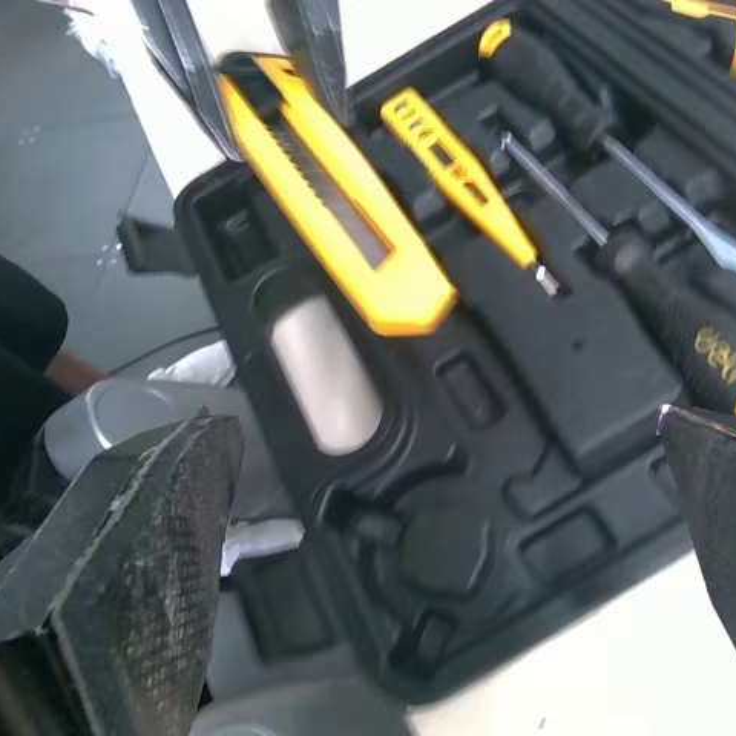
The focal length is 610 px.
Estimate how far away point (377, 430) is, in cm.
20.2
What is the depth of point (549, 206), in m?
0.224
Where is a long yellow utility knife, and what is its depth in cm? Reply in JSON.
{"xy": [463, 180], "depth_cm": 23.9}
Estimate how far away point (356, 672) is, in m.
0.165
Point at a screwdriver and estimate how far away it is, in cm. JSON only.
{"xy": [729, 368], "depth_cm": 17.7}
